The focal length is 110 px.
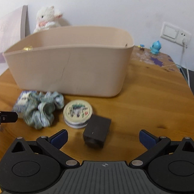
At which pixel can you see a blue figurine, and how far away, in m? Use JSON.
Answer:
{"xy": [155, 47], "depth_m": 0.448}

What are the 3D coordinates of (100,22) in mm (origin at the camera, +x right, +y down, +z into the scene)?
(11, -388, 484)

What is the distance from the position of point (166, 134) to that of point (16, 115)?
0.957 ft

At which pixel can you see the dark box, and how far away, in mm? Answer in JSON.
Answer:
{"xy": [97, 134], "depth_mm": 152}

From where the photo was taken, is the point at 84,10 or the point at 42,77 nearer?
the point at 42,77

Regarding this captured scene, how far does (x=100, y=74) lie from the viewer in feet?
0.62

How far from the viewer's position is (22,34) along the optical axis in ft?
1.67

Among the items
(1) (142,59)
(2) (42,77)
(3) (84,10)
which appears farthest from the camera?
(3) (84,10)

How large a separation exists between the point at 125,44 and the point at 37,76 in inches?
9.10

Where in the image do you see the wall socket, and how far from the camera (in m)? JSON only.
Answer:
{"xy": [176, 33], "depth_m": 0.401}

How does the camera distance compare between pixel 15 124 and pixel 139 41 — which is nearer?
pixel 15 124

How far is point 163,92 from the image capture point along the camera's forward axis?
0.889ft

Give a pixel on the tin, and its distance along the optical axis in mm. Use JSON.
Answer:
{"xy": [77, 113], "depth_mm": 192}

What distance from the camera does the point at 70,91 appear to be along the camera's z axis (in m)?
0.23

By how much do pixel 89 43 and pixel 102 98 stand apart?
0.20 metres

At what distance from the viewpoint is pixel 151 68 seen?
0.36m

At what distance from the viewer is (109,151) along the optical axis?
16.3 cm

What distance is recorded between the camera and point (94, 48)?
0.15 metres

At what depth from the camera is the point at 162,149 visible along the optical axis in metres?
0.07

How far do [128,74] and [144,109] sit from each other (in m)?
0.14

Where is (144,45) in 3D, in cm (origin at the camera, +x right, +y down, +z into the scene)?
(22.6, -25.8, 47.4)
